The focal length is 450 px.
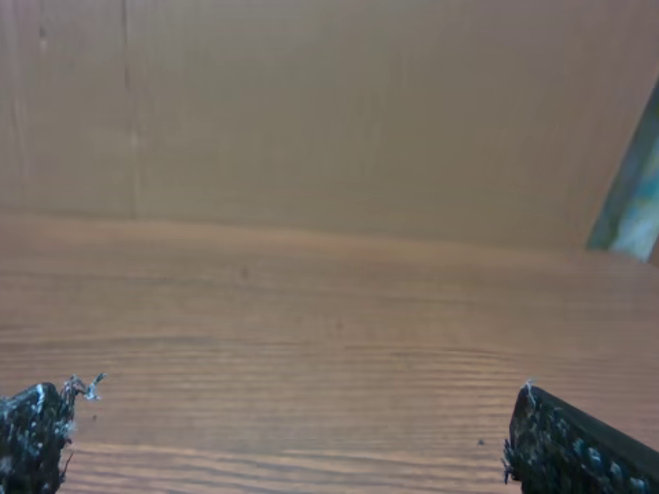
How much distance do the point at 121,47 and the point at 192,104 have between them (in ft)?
0.346

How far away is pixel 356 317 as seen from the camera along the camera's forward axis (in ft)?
1.494

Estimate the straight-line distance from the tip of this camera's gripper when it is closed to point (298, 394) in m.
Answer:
0.267

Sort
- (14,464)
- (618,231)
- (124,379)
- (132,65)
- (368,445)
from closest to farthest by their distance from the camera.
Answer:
(14,464) → (368,445) → (124,379) → (132,65) → (618,231)

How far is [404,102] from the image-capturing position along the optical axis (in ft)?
1.909

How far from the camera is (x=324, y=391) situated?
355 mm

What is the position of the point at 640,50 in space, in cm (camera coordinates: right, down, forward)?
(38.9, -24.7, 58.3)

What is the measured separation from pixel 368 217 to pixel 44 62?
461mm

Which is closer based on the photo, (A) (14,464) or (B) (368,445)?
(A) (14,464)

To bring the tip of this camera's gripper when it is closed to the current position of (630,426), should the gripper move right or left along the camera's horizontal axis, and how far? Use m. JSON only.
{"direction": "right", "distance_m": 0.243}

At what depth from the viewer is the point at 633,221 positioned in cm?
68.7

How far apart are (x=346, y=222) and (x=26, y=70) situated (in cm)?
45.4

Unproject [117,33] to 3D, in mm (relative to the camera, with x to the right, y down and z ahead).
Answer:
(-254, -256, 512)

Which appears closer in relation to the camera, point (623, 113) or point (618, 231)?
point (623, 113)

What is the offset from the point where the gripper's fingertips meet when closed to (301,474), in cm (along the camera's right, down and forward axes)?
(-1.1, 11.2, 19.2)

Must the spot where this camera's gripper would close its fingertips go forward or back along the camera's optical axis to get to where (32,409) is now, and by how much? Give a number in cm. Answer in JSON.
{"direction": "back", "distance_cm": 1.9}

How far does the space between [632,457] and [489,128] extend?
596 millimetres

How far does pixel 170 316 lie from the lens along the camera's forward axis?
0.416 m

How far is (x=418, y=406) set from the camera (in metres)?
0.354

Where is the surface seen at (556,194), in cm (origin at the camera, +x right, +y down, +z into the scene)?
(32.3, -7.6, 65.8)

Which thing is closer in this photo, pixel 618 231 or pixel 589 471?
pixel 589 471

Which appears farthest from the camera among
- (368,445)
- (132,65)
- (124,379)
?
(132,65)

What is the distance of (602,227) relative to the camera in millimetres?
689

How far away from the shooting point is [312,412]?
0.334 metres

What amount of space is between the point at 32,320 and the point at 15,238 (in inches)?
7.53

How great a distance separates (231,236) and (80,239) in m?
0.188

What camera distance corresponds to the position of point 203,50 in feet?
1.741
